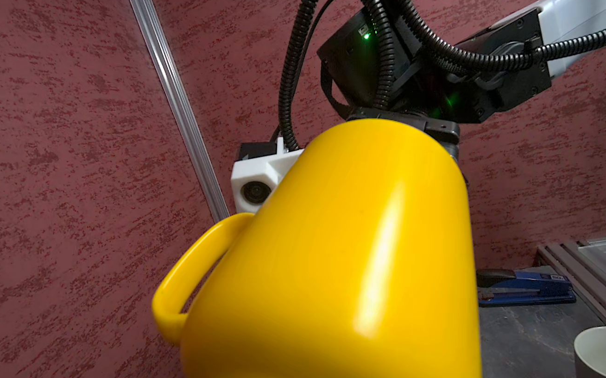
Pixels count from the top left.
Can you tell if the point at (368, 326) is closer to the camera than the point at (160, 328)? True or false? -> True.
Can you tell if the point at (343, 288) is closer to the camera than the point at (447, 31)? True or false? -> True.
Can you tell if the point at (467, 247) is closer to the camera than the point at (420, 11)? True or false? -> True.
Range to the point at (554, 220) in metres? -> 0.666 meters.
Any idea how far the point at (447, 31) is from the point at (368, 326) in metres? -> 0.697 meters.
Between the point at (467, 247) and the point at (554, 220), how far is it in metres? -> 0.758 meters.
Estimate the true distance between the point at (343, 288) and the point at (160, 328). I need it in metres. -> 0.078 meters.
